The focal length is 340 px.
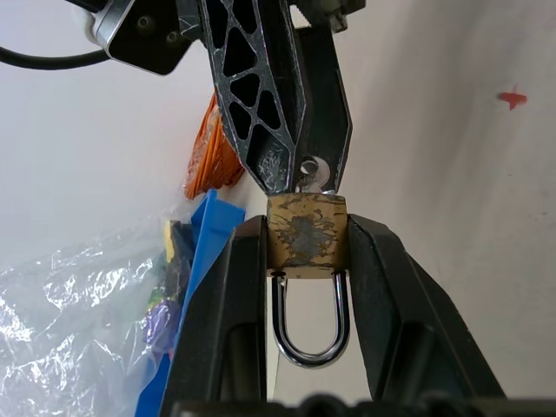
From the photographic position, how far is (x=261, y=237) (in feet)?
0.27

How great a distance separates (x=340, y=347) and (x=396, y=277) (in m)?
0.04

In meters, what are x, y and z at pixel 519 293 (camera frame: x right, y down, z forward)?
(0.089, 0.030, 0.124)

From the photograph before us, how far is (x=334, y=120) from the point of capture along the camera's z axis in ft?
0.36

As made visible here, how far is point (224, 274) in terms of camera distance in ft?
0.23

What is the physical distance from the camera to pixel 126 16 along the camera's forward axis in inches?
5.40

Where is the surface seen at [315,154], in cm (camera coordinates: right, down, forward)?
(1.2, -1.8, 10.9)

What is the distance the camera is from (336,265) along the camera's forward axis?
86 millimetres

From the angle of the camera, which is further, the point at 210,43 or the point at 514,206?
the point at 514,206

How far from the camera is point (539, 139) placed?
0.13 meters

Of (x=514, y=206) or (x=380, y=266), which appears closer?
(x=380, y=266)

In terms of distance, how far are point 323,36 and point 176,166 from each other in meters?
0.60

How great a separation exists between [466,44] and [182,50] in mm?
149

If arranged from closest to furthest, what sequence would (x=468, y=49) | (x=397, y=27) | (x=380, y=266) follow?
(x=380, y=266)
(x=468, y=49)
(x=397, y=27)

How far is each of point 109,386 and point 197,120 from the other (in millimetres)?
512

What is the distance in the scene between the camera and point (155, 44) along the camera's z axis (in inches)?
5.91

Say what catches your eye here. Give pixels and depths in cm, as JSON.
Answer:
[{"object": "key", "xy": [311, 170], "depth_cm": 10.2}]

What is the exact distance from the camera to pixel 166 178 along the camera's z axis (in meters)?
0.66
